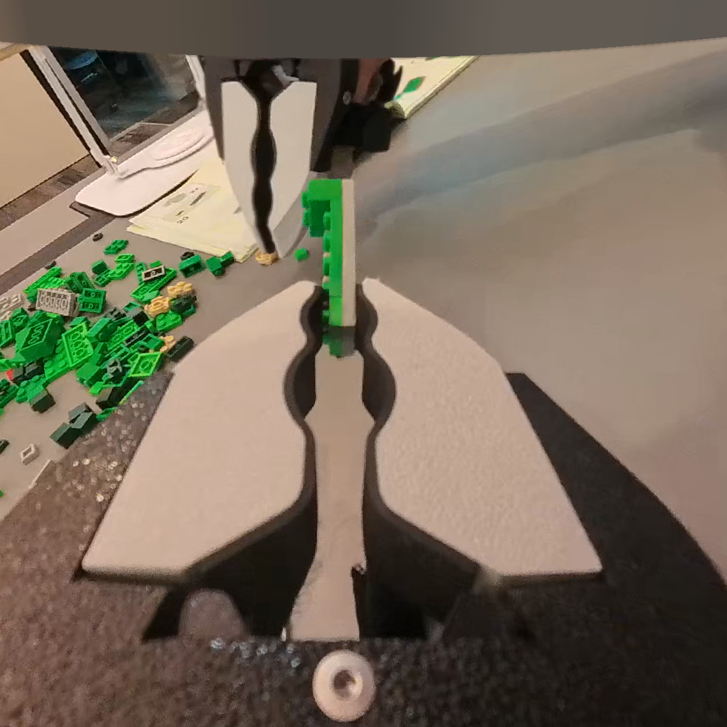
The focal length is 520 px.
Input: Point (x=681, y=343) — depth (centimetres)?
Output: 19.4 cm
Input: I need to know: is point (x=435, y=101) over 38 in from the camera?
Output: No
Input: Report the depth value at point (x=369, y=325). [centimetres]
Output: 11.3 cm
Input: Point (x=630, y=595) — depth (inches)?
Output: 2.6 in
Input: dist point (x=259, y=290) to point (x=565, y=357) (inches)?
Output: 7.1 in
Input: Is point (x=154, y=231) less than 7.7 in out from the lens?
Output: No
